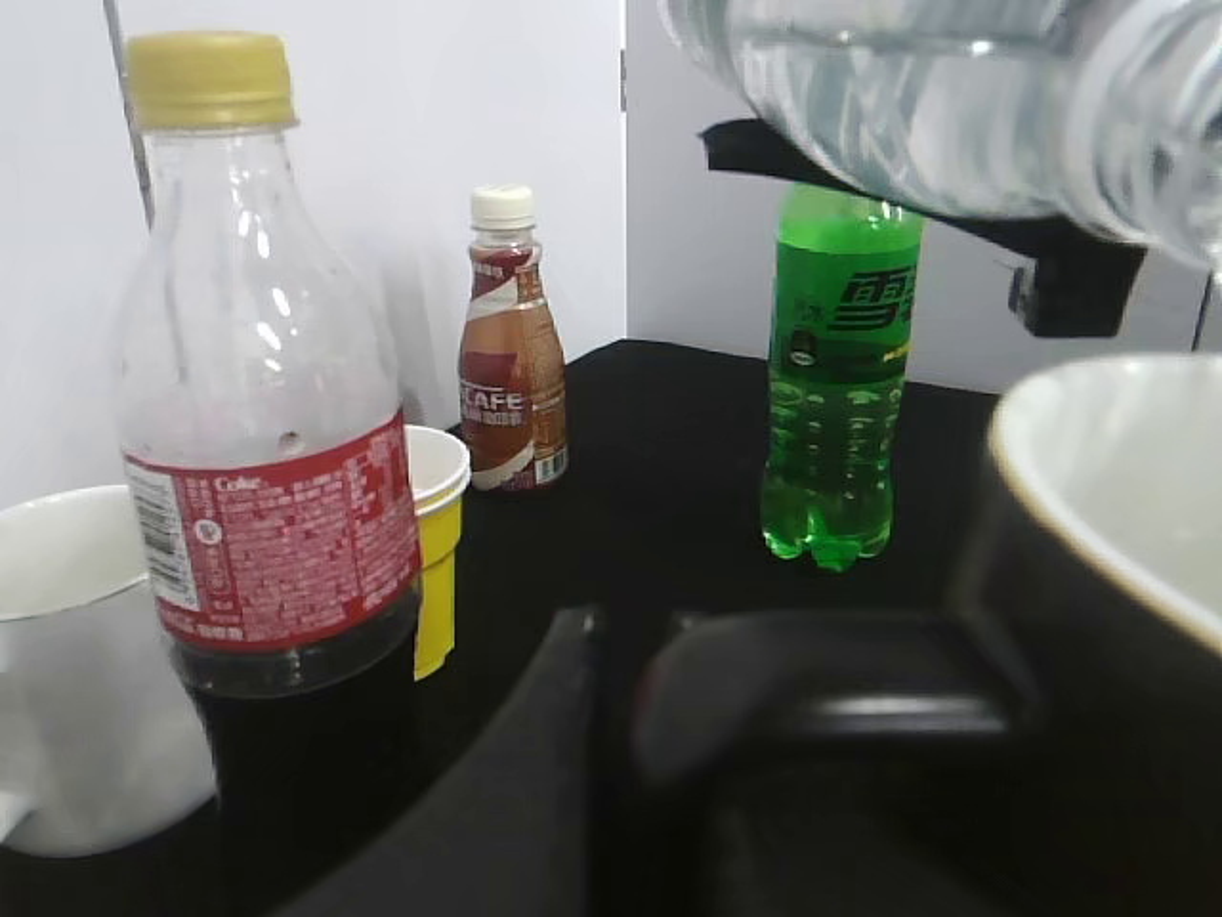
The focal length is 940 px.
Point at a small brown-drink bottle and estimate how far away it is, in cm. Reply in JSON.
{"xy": [512, 373], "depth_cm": 48.3}
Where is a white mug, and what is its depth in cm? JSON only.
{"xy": [77, 652], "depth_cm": 27.5}
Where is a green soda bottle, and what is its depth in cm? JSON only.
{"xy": [841, 383], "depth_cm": 37.8}
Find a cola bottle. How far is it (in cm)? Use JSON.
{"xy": [270, 480], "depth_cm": 19.6}
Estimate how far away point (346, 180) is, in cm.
49.4
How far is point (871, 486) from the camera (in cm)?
41.1
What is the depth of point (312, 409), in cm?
20.0
